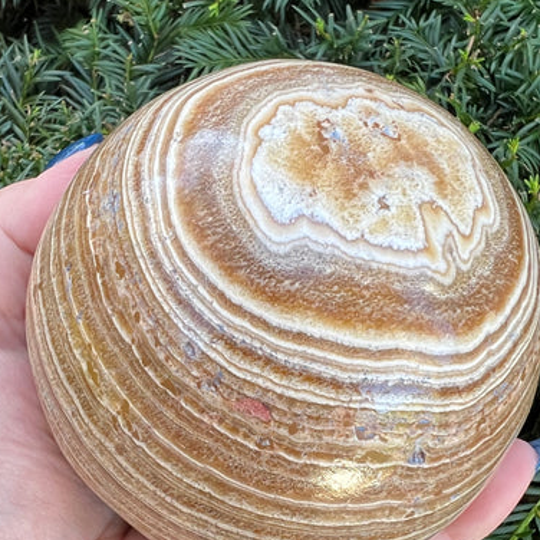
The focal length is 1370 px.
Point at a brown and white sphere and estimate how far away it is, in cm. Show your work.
Location: (286, 319)
Endpoints: (131, 522), (445, 112)
Size in the image = √((445 - 131)² + (522 - 112)²) = 516 px
Actual size ≈ 10.9 cm
Distance = focal length × actual size / size in the image = 1370 × 10.9 / 516 = 28.9 cm
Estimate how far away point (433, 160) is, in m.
0.296
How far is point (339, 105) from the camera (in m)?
0.297
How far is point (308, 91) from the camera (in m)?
0.301
